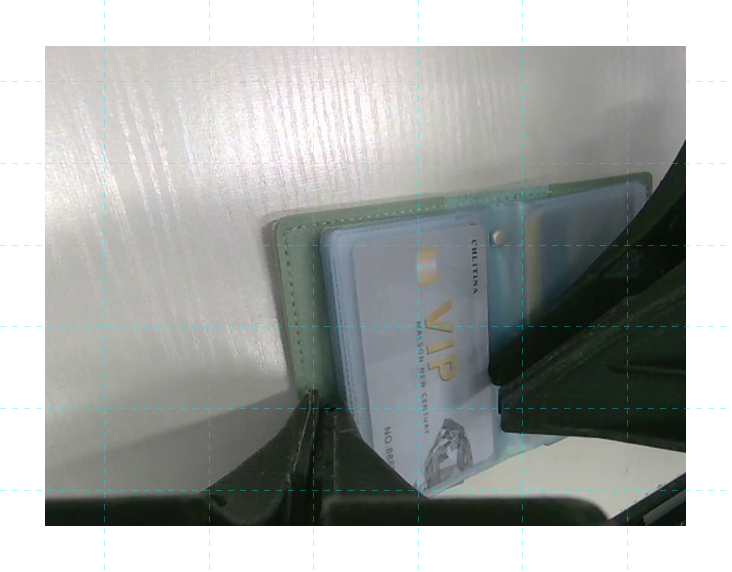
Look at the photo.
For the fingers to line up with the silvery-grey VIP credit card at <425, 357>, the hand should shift 0.03 meters right.
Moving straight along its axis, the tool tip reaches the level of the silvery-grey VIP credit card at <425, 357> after 0.02 meters.
